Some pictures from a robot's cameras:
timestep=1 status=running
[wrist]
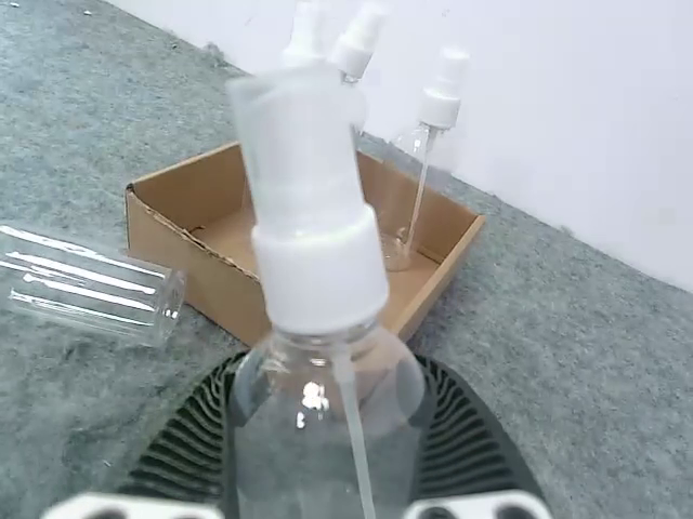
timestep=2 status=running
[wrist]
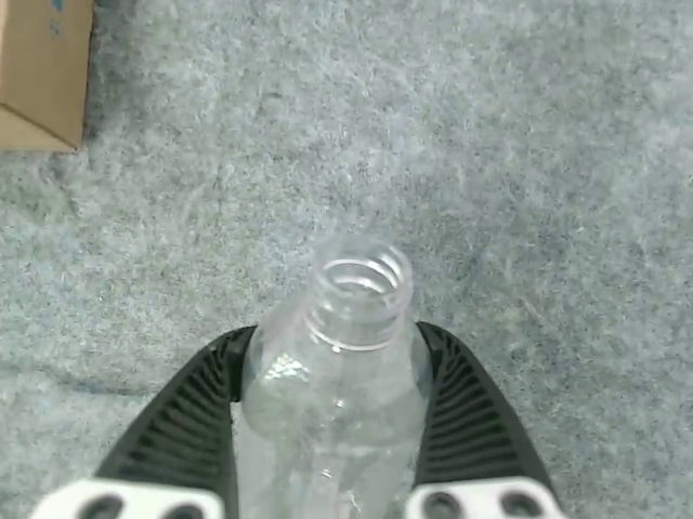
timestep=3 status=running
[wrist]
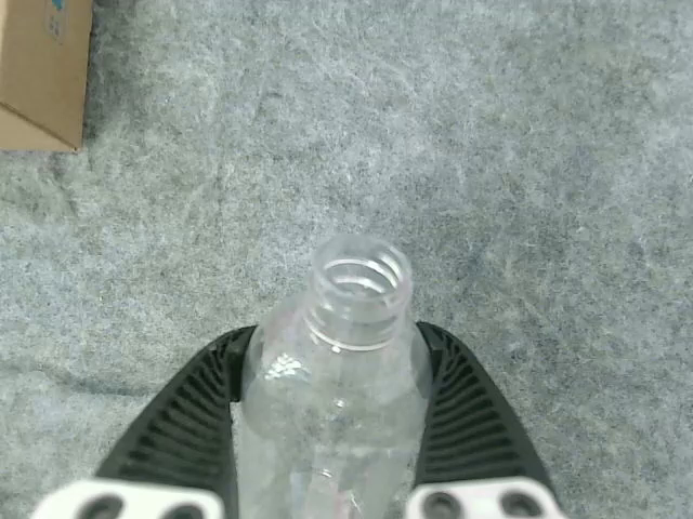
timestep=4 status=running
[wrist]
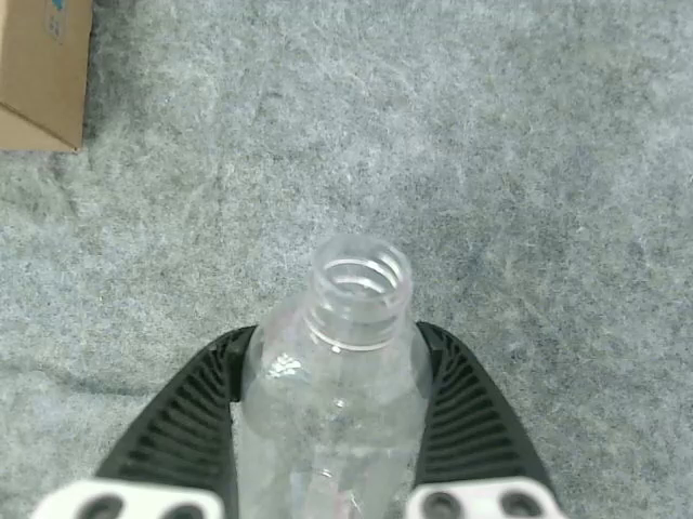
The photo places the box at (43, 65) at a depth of 16.5 centimetres.
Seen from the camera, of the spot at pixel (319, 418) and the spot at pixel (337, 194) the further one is the spot at pixel (337, 194).
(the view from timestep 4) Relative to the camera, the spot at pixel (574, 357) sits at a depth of 18.9 centimetres.
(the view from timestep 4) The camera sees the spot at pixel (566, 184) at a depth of 19.4 centimetres.
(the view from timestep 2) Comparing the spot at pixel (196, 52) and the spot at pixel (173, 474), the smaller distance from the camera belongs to the spot at pixel (173, 474).
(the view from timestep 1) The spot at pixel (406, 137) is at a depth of 34.1 centimetres.
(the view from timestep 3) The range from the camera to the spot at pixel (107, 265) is 19.2 centimetres.
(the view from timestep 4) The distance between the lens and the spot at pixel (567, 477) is 18.6 centimetres.
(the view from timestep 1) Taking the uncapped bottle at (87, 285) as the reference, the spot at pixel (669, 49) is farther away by 13.0 centimetres.
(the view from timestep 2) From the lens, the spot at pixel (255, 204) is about 19.3 centimetres away.
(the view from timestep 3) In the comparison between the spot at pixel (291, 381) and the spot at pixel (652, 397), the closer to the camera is the spot at pixel (291, 381).
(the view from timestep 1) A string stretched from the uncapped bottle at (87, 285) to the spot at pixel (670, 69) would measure 45.7 centimetres.
